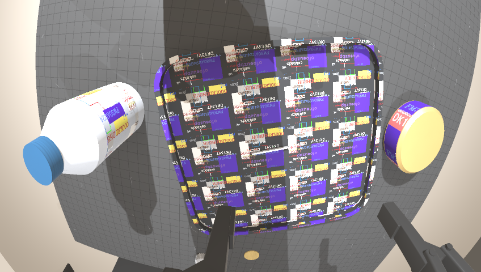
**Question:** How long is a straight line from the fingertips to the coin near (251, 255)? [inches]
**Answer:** roughly 8.9 in

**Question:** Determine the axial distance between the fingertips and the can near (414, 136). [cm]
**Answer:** roughly 9.0 cm

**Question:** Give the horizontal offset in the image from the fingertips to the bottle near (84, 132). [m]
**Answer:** left by 0.148 m

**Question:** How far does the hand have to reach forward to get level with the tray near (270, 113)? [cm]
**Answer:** roughly 11.5 cm

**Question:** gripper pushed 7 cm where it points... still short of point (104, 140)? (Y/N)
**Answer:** N

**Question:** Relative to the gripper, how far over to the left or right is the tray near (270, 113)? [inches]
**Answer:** left by 0.7 in

